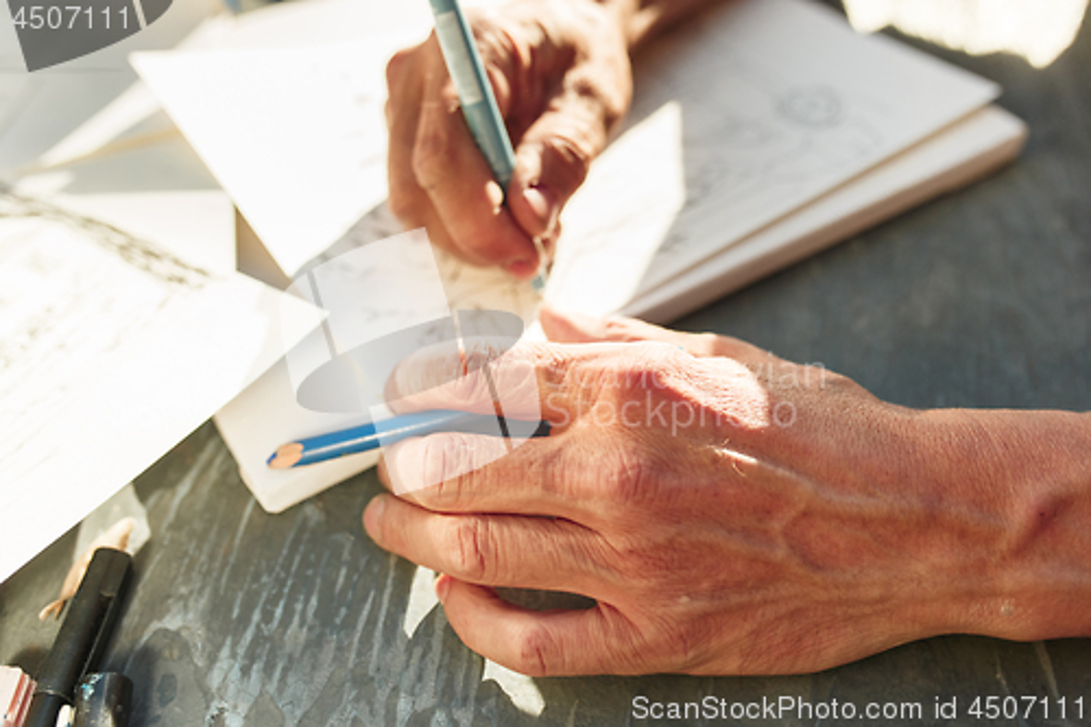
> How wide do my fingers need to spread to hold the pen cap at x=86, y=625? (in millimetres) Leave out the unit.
12
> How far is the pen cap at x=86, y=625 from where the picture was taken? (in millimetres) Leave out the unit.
232
